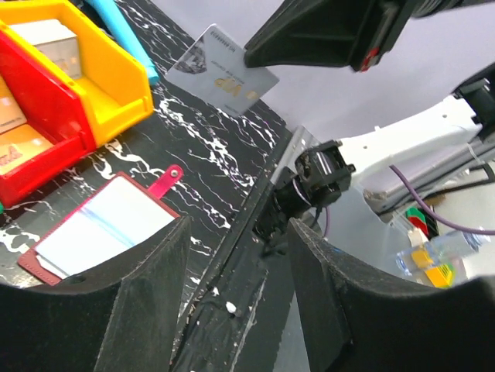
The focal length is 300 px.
checking depth order, the white VIP card seen at (212, 71) or the red strap seen at (174, 173) nearer the camera? Answer: the white VIP card
How distant is the white VIP card seen at (212, 71) from the red strap seen at (174, 173)? Use centimetres. A rough figure will do. Spell it out. Answer: twenty-two centimetres
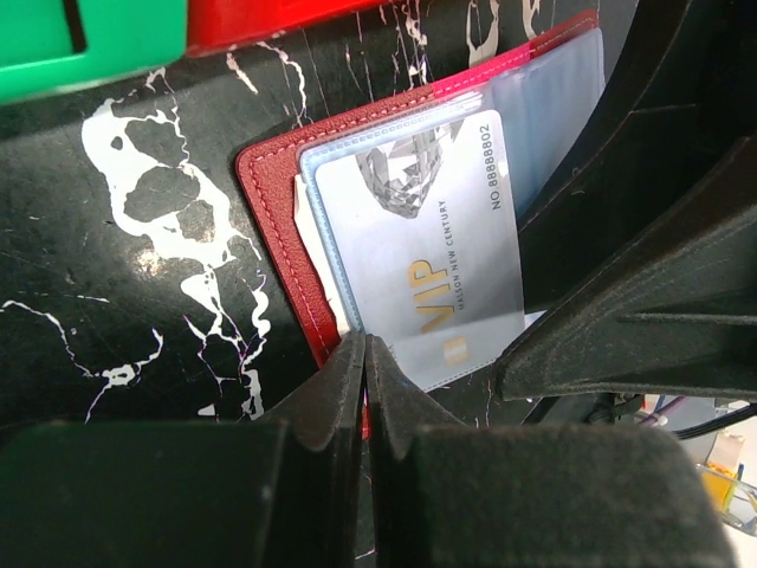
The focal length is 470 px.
How distant is the white VIP card seen at (416, 206) from the card holder seen at (266, 165)? Use centimetres. A rough figure will do. Spell it out. Answer: four centimetres
